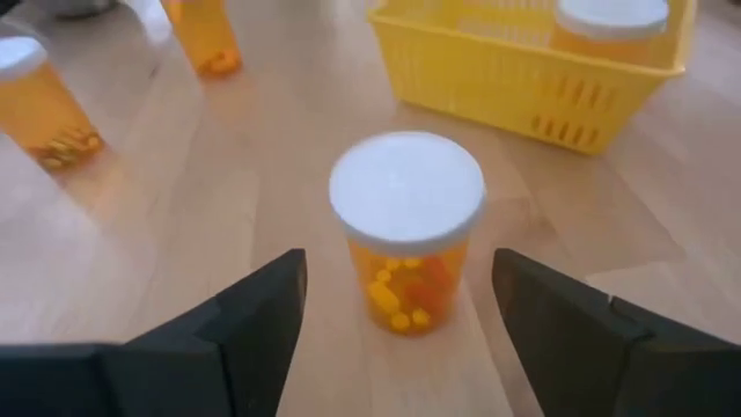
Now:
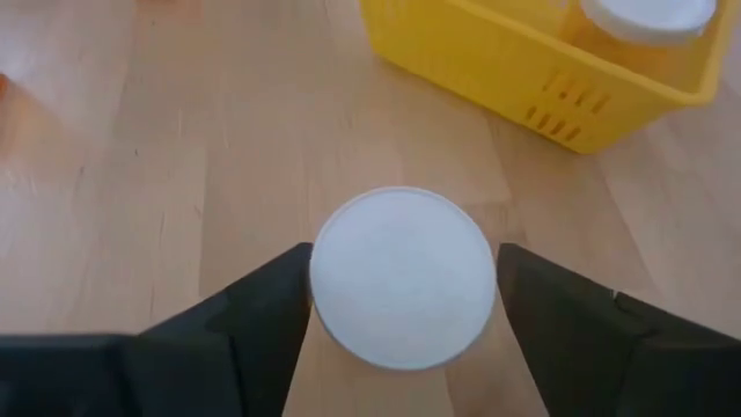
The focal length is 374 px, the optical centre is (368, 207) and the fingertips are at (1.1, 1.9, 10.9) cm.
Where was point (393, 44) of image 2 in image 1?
[410, 86]
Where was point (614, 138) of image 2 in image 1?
[615, 129]
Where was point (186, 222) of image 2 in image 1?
[241, 228]
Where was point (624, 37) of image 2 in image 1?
[600, 37]
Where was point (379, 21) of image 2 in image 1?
[397, 68]
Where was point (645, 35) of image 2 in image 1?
[616, 31]
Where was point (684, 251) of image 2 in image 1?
[709, 223]
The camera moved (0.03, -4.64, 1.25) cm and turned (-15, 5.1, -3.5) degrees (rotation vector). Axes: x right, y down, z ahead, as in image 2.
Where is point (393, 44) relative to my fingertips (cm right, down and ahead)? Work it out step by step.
Match in image 1: (410, 86)
Lens distortion: small
Corrected for the turn = (410, 86) rotated by (15, -5.1, 3.5) degrees = (391, -31)
Shift in y = -31 − 44 = -75 px
Pixels from centre = -31 − 207 = -238 px
Depth = (focal length × move down − pixels from centre × move ahead) ÷ shift = (374 × (-4.64) − (-238) × 1.25) ÷ (-75) = (-1735.36 − (-297.5)) ÷ (-75) = -1437.86 ÷ (-75) = 19.2 cm
Right of the camera = (x − centre x) × depth ÷ focal length = (393 − 368) × 19.2 ÷ 374 = 1.3 cm
Down from the camera = (y − centre y) × depth ÷ focal length = (44 − 207) × 19.2 ÷ 374 = -8.4 cm
From the fingertips = (right, down, depth) − fingertips = (1.3, -8.4, 19.2) − (1.1, 1.9, 10.9) = (0.2, -10.3, 8.3) cm
Between the fingers? no
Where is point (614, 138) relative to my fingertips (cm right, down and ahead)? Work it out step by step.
Match in image 1: (615, 129)
Lens distortion: small
Corrected for the turn = (615, 129) rotated by (15, -5.1, 3.5) degrees = (596, 42)
Shift in y = 42 − 138 = -96 px
Pixels from centre = 42 − 207 = -165 px
Depth = (focal length × move down − pixels from centre × move ahead) ÷ shift = (374 × (-4.64) − (-165) × 1.25) ÷ (-96) = (-1735.36 − (-206.25)) ÷ (-96) = -1529.11 ÷ (-96) = 15.9 cm
Right of the camera ≈ 10.6 cm
Down from the camera ≈ -3.0 cm
From the fingertips = (right, down, depth) − fingertips = (10.6, -3.0, 15.9) − (1.1, 1.9, 10.9) = (9.5, -4.9, 5.0) cm
Between the fingers? no
